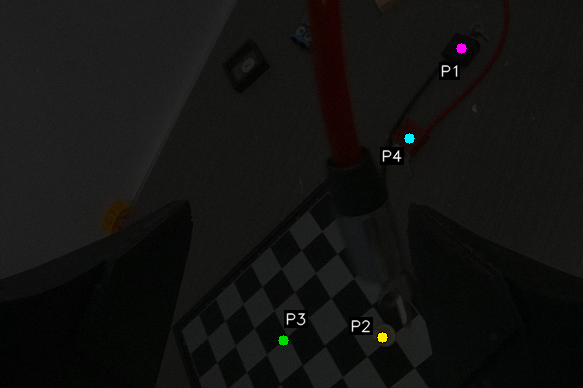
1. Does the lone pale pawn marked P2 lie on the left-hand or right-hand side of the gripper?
Right.
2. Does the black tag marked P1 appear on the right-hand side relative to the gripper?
Yes.
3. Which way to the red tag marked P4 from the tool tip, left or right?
Right.
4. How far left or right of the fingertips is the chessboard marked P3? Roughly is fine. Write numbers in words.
Left by twenty-four millimetres.
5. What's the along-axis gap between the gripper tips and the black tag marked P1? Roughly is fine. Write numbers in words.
Three hundred thirty-five millimetres.
